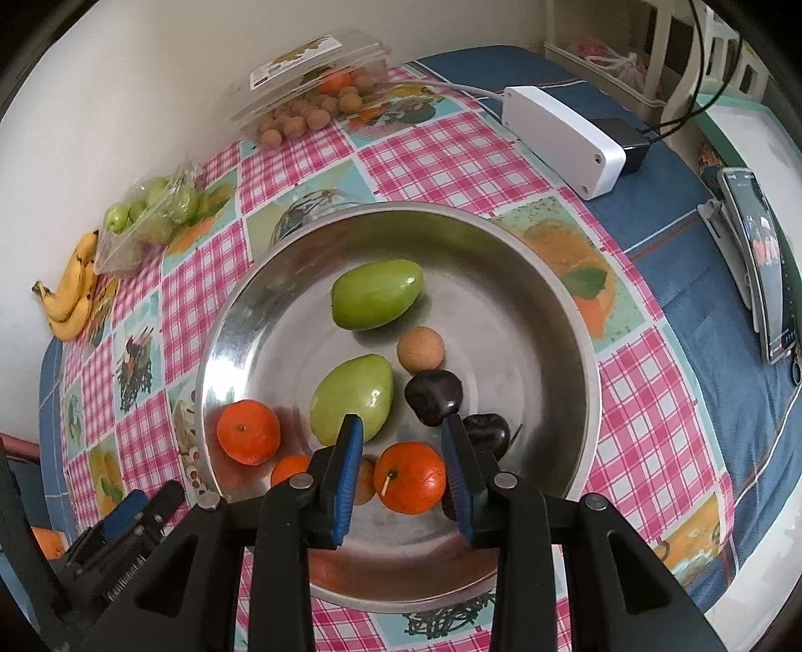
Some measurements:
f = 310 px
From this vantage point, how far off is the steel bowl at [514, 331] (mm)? 162
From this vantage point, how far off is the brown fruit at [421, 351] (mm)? 153
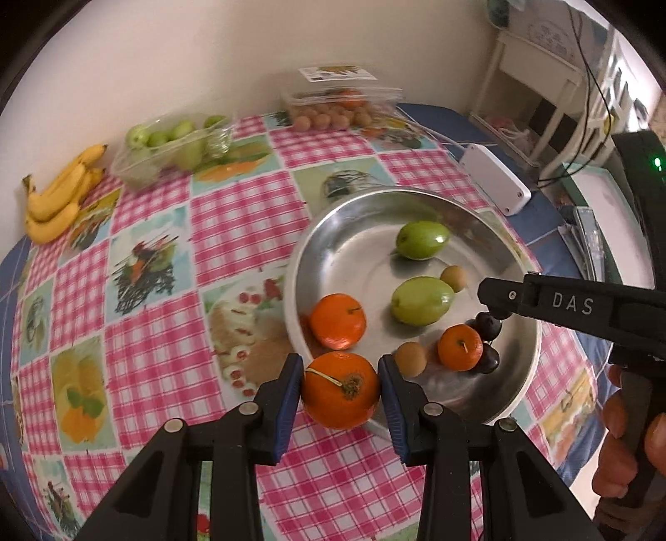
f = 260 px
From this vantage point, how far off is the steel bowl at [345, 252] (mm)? 226
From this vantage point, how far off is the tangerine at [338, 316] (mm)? 168
